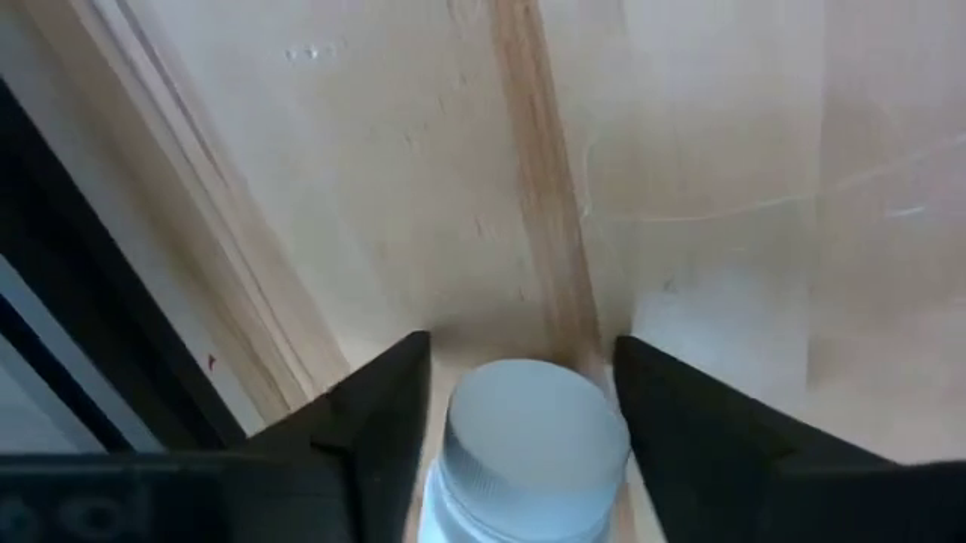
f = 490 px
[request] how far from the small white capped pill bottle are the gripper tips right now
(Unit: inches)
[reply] 1.0 inches
